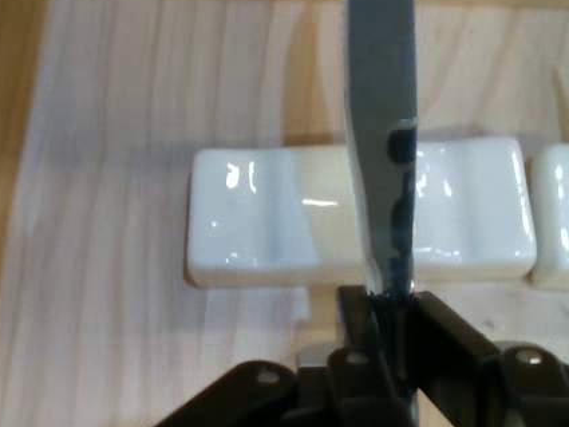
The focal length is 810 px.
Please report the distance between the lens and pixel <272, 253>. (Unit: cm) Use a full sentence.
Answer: From the viewpoint of this photo, pixel <272, 253> is 24.6 centimeters away.
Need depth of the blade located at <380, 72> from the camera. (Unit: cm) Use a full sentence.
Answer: By my estimate, the blade located at <380, 72> is 15.0 centimeters from the camera.
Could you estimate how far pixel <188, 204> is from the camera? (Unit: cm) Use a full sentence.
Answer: Looking through the camera, pixel <188, 204> is about 25.6 centimeters away.
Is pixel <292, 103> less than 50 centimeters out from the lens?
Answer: yes
